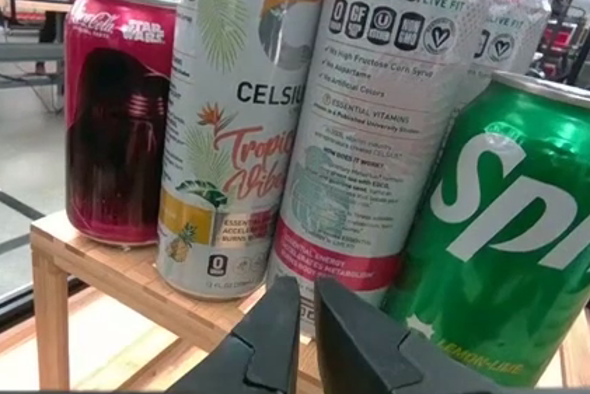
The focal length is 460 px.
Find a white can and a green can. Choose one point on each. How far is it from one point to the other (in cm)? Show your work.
White can: pixel (402, 14), depth ~ 14.0 cm
Green can: pixel (547, 175), depth ~ 14.2 cm
Gap across the image ~ 6.8 cm
Depth gap = 14.2 - 14.0 = 0.2 cm
Straight-line distance = sqrt(gap across the image**2 + depth gap**2) = sqrt(6.8**2 + 0.2**2) = 6.8 cm
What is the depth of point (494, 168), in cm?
15.0
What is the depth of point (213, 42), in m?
0.16
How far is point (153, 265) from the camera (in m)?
0.23
